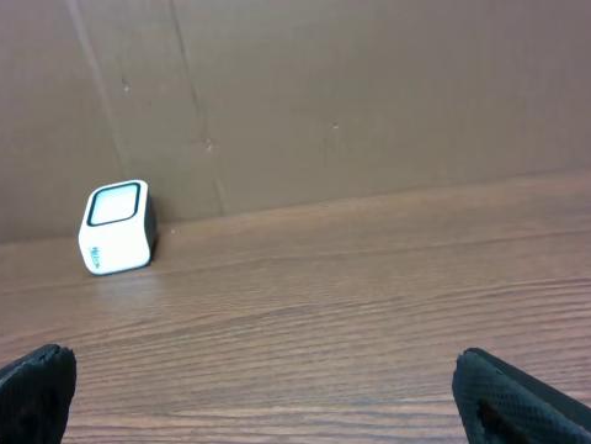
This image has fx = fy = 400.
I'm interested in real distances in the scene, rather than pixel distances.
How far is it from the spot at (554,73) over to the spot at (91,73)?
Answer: 64.1 centimeters
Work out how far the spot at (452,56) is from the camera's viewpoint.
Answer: 54.3 centimeters
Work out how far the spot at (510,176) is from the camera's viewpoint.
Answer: 61.0 centimeters
